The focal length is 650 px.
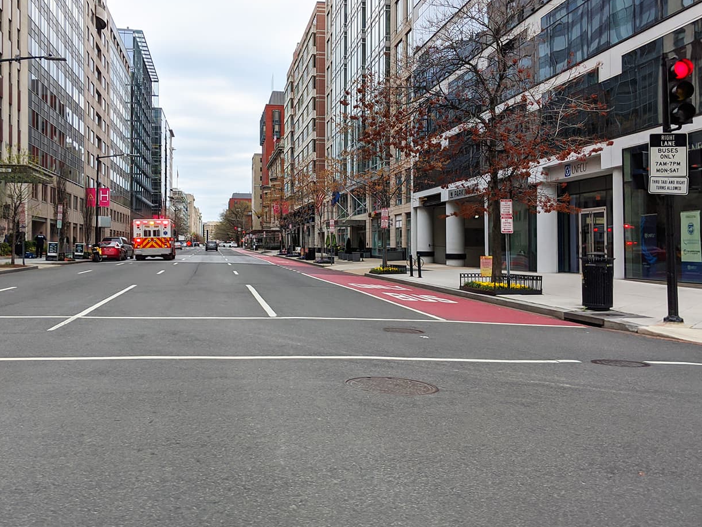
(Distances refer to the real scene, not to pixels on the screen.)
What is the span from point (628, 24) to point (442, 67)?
25.7 feet

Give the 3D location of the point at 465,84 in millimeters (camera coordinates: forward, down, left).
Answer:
(20821, -5788, -3695)

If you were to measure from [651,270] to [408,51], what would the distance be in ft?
87.7

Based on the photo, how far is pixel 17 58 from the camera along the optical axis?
93.4 feet

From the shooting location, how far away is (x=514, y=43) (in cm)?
2034

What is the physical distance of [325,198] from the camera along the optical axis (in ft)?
176

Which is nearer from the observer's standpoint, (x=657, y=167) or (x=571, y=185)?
(x=657, y=167)

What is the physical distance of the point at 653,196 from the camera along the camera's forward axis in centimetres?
2189

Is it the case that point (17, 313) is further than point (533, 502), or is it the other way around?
point (17, 313)

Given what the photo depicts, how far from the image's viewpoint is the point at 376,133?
21.0m

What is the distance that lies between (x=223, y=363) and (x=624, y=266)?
19.7 m

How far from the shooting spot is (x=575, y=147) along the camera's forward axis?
62.6 feet

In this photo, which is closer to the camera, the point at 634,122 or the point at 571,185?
the point at 634,122

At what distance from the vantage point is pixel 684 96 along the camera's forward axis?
1172 centimetres

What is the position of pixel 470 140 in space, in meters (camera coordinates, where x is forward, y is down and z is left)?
(19.70, -3.75, -3.64)

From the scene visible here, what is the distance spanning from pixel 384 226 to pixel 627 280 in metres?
12.1

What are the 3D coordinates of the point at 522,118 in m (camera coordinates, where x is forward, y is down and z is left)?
(19.38, -4.33, -5.12)

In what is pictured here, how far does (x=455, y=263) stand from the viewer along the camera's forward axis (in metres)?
41.2

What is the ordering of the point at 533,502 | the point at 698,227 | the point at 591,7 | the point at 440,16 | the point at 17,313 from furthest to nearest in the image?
the point at 440,16 → the point at 591,7 → the point at 698,227 → the point at 17,313 → the point at 533,502

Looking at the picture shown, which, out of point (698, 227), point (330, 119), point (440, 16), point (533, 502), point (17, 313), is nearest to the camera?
point (533, 502)

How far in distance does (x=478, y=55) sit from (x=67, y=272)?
2047cm

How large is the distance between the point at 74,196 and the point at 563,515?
71.8 meters

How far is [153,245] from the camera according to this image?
48775mm
